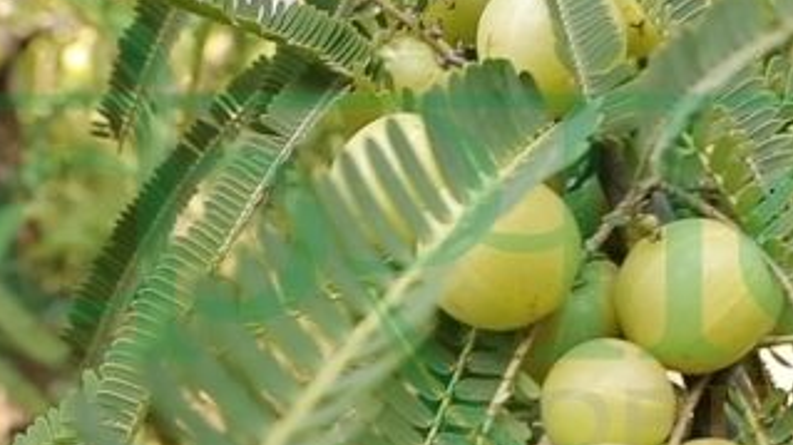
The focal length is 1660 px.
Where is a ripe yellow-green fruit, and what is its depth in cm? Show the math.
Position in the image: (697, 294)
Edge pixels: (617, 294), (784, 297)
Size in pixels = √((784 - 617)² + (297 - 294)²) = 167 px
Physical size ≈ 3.5 cm
Depth = focal length × physical size / size in pixels = 1660 × 3.5 / 167 = 34.8 cm
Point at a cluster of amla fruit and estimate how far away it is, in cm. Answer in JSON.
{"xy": [602, 302], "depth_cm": 36.3}
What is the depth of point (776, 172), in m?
0.360
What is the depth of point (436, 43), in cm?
39.1
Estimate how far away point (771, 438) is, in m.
0.362
